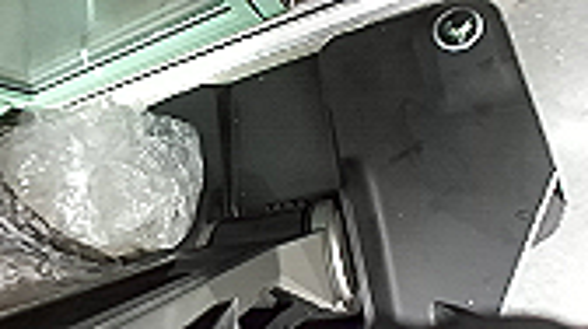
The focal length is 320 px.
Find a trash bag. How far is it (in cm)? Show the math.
Pixel: (99, 162)
Edge pixels: (101, 103), (101, 250)
Size in pixels = 250 - 103 = 147 px
Real size ≈ 15.8 cm
Depth = focal length · real size / size in pixels = 320 · 15.8 / 147 = 34.4 cm
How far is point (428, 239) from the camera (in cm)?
36.6
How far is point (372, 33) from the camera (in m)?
0.424
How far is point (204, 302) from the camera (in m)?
0.183
